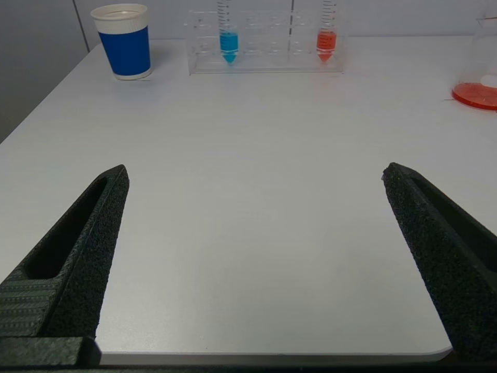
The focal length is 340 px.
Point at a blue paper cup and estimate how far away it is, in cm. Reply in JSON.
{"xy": [120, 18], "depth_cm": 45.1}
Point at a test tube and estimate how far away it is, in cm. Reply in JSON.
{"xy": [229, 39], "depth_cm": 50.2}
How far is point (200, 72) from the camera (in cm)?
53.1
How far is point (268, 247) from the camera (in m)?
0.267
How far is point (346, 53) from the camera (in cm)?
58.1
